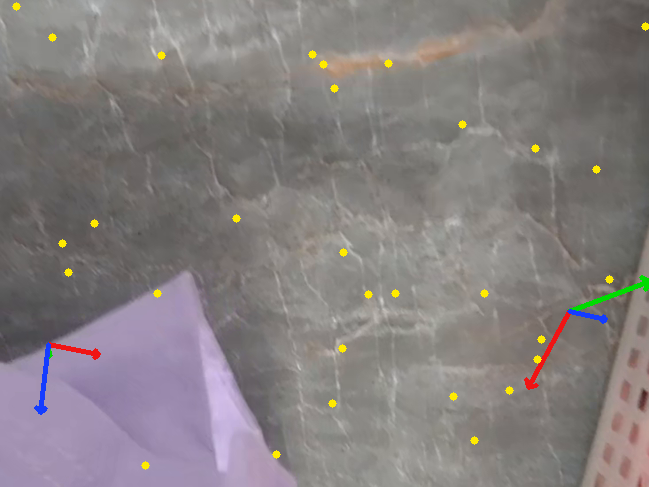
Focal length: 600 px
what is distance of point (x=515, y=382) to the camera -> The camera is 241 mm from point (x=515, y=382).
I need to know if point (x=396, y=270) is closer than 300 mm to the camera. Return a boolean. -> true
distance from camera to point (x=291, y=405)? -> 227 mm.
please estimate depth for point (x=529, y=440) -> I'd estimate 242 mm.
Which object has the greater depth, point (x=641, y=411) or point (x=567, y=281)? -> Point (x=567, y=281) is further away.
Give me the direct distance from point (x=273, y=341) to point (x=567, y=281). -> roughly 109 mm
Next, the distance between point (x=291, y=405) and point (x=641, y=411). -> Best guess: 111 mm.
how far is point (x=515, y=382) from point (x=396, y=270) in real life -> approx 60 mm
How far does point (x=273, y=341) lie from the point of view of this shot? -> Maybe 226 mm.
